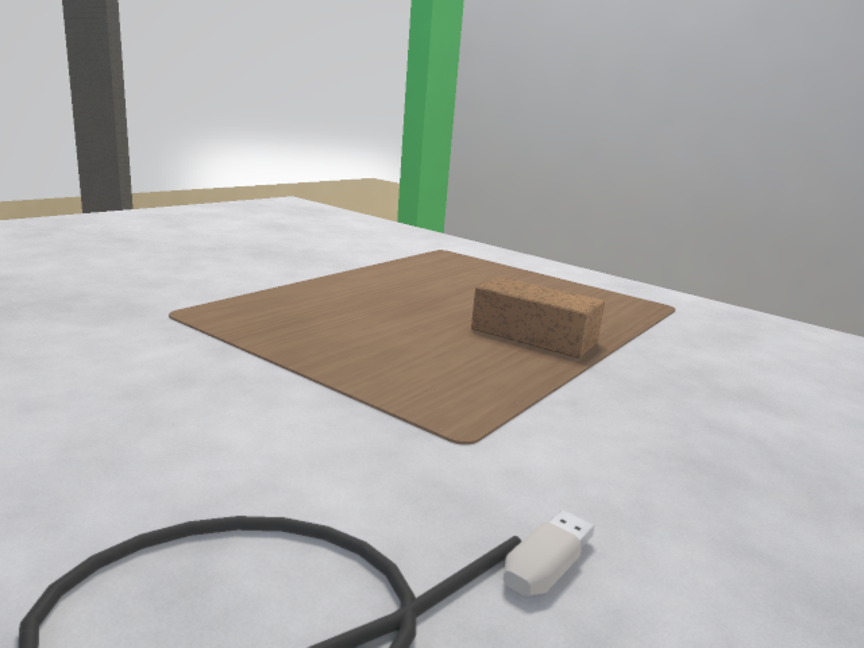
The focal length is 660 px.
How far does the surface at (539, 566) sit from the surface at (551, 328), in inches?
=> 7.7 inches
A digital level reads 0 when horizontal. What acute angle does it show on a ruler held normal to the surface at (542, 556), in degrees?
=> 89°
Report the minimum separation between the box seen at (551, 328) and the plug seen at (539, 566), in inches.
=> 6.1 inches
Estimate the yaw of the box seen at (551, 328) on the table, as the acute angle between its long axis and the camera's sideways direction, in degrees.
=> 31°
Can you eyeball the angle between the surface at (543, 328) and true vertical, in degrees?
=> 0°
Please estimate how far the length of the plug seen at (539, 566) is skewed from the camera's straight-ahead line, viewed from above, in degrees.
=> 36°
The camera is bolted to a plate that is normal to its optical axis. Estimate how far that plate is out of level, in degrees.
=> 71°
